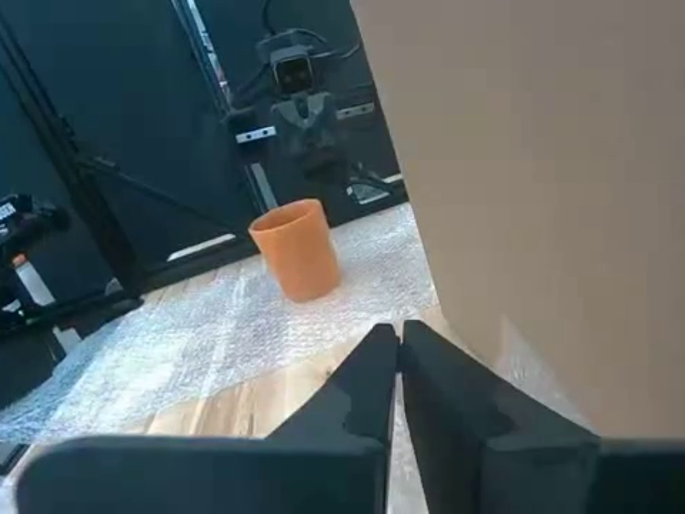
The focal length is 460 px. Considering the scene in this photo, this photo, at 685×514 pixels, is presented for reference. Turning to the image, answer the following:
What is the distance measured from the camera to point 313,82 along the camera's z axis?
57.3cm

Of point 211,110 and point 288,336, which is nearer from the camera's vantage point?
point 288,336

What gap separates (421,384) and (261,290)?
544 millimetres

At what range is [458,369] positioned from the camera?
0.256 ft

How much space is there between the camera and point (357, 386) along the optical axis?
0.071 meters

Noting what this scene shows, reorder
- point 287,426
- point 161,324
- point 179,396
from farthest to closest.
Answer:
point 161,324 > point 179,396 > point 287,426

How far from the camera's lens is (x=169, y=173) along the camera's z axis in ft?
2.521

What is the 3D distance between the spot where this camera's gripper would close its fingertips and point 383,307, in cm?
36.1

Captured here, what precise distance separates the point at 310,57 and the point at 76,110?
40.8cm

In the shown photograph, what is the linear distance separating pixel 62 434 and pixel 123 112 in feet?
1.612

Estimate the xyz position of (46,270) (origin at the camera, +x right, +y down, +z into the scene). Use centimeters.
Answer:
(-51.0, 2.4, 80.0)

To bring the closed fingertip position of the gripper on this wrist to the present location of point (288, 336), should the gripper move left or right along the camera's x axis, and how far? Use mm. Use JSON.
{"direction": "left", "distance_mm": 68}

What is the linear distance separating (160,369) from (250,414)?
0.579 feet

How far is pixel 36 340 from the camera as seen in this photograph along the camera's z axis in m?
0.844

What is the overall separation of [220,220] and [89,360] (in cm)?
30.8

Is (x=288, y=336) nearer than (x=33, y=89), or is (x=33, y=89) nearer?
(x=288, y=336)

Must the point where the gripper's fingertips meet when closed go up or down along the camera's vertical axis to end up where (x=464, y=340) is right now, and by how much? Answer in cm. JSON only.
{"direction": "down", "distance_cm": 4.5}

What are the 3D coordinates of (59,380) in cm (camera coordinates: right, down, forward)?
(-34.7, 15.2, 56.9)

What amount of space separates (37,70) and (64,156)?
0.418 ft

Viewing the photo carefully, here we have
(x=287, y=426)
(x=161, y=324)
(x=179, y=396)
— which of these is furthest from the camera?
(x=161, y=324)

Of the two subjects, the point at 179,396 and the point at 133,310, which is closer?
the point at 179,396

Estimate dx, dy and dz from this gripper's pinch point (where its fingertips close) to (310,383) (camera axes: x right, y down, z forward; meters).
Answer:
(-0.040, 0.088, 0.284)

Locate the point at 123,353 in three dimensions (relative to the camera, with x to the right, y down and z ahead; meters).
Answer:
(-0.273, 0.120, 0.580)

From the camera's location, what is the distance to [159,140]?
74.8cm

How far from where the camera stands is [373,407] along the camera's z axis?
0.211ft

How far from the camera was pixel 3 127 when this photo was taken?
2.335 feet

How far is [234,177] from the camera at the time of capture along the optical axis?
30.67 inches
